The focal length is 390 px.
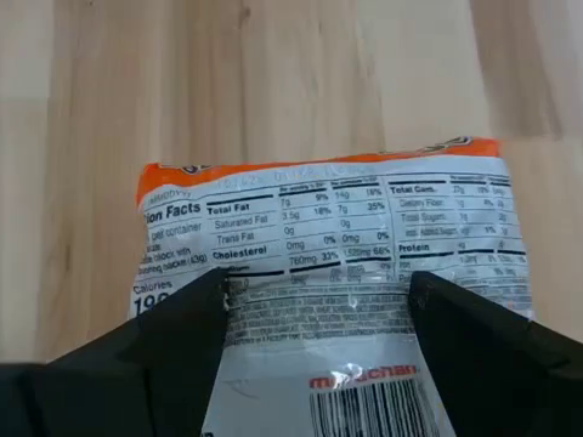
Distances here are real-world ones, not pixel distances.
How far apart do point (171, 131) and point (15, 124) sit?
5.2 cm

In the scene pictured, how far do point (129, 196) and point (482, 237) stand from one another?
0.109 meters

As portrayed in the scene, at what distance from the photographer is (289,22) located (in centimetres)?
14.5

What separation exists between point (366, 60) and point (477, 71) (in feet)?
0.140

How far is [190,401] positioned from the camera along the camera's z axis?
77 millimetres

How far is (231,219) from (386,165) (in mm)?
45

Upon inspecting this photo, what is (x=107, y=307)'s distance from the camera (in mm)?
126

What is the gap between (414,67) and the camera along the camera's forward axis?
14.7 cm

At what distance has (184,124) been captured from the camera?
136 millimetres

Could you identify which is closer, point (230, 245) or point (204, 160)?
point (230, 245)

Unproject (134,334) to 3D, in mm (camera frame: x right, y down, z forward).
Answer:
(-27, 20, 68)

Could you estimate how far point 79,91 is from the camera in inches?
5.25

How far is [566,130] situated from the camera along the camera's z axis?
5.84 inches

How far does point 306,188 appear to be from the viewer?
0.353 ft

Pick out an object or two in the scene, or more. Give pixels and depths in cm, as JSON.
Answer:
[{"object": "orange Maruchan packet", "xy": [329, 243], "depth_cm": 10.5}]

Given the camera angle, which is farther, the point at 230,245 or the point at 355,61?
the point at 355,61

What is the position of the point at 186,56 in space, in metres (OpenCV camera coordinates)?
(-0.037, -0.057, 0.139)

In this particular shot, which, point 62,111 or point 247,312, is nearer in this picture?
point 247,312
